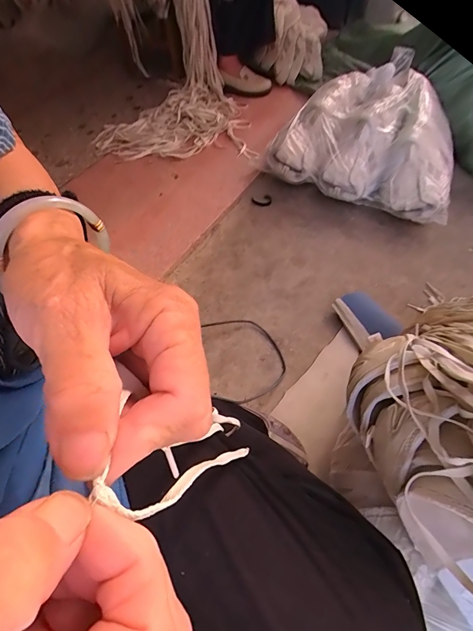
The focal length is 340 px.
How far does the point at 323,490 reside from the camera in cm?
31.3

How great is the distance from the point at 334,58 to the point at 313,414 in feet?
4.579

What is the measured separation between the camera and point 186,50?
1288mm

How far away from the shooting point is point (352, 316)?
2.337ft

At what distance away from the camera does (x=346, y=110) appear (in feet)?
3.133

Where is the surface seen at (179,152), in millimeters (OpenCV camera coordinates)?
(-192, -551, 1153)

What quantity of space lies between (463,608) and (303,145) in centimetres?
94.8

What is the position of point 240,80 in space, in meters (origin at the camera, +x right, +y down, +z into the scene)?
(0.018, -0.962, 1.397)

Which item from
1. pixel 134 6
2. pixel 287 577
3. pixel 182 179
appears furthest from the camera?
pixel 134 6

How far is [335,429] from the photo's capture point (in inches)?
24.07

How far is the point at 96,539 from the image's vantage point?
0.097 m

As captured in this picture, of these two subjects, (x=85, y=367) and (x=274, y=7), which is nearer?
(x=85, y=367)

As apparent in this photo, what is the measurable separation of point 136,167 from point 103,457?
1178mm

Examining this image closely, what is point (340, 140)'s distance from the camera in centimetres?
85.7

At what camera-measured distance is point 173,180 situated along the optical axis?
1.057 m

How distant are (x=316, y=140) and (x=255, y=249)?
0.356 metres

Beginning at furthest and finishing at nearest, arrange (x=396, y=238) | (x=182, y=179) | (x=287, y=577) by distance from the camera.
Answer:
(x=182, y=179) → (x=396, y=238) → (x=287, y=577)

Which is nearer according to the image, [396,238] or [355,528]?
[355,528]

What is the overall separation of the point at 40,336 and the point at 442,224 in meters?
0.946

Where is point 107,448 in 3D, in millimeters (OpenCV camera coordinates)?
(-41, 43, 110)

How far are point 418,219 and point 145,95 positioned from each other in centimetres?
121.0

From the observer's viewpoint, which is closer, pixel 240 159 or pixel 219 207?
pixel 219 207

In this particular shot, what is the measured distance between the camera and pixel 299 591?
0.213 meters
